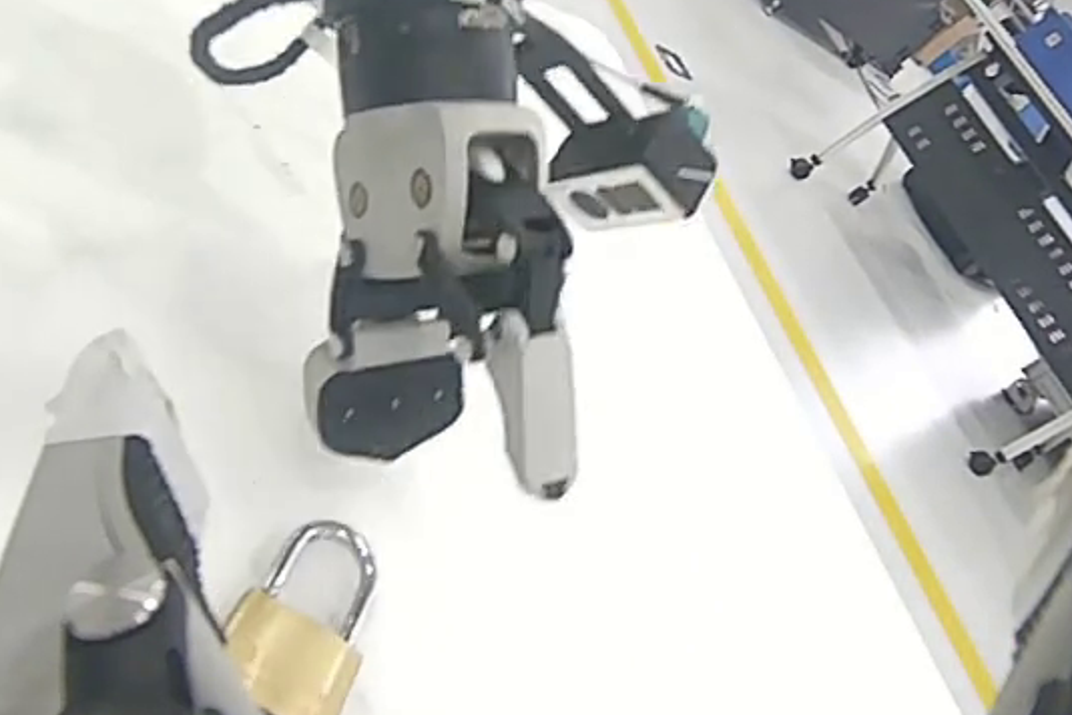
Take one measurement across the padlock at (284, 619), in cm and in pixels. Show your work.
Actual size ≈ 4.2 cm
Edges: (239, 600), (355, 649)
Size in pixels = √((355 - 239)² + (649 - 600)²) = 126 px
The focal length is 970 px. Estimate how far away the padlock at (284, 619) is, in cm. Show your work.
Depth = focal length × actual size / size in pixels = 970 × 4.2 / 126 = 32.3 cm
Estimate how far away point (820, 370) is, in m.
2.43
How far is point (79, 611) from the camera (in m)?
0.08
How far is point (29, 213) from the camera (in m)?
0.34
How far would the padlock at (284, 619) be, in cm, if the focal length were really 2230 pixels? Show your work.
Depth = focal length × actual size / size in pixels = 2230 × 4.2 / 126 = 74.3 cm
